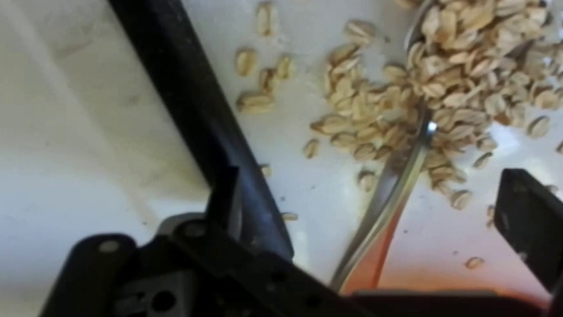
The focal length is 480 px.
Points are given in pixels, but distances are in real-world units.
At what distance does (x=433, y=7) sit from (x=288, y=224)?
95 mm

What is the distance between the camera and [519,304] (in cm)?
9.6

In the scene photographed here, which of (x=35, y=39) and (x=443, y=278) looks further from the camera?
(x=443, y=278)

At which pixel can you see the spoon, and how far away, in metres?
(405, 178), 0.174 metres

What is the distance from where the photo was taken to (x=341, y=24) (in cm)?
14.3

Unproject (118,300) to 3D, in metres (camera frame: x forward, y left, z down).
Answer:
(0.097, 0.033, 0.028)

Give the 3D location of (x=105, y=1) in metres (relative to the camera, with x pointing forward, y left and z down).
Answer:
(0.135, 0.051, -0.045)

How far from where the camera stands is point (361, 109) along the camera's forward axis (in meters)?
0.158

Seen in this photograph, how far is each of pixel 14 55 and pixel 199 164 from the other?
0.214ft

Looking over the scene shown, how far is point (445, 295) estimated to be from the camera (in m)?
0.098

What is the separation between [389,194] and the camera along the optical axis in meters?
0.179

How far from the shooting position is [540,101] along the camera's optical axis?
0.158 meters

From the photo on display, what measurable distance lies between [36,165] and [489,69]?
151 millimetres

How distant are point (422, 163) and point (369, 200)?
24mm

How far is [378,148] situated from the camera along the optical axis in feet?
0.549

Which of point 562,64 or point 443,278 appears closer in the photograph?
point 562,64

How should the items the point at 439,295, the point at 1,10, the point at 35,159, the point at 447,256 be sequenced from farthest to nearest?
the point at 447,256 > the point at 35,159 > the point at 1,10 > the point at 439,295

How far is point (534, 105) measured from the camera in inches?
6.30
